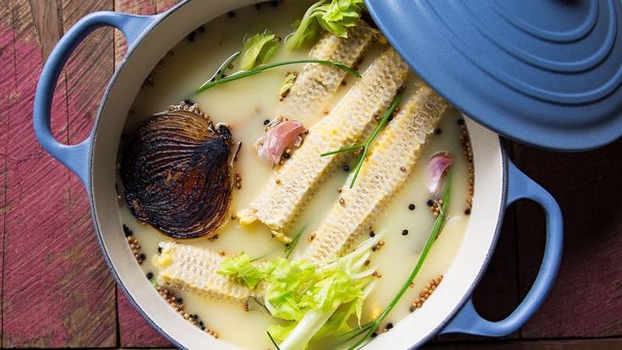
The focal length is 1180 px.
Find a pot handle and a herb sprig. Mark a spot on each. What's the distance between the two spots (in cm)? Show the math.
Pot handle: pixel (543, 276), depth ≈ 75.4 cm
Herb sprig: pixel (269, 66), depth ≈ 80.9 cm
Difference in the image plane ≈ 22.6 cm
Depth difference = 80.9 - 75.4 = 5.5 cm
Distance = √(difference in the image plane² + depth difference²) = √(22.6² + 5.5²) = 23.3 cm
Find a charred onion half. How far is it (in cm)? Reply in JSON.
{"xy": [178, 173], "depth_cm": 81.1}
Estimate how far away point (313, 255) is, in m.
0.804
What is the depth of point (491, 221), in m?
0.788
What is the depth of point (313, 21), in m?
0.813
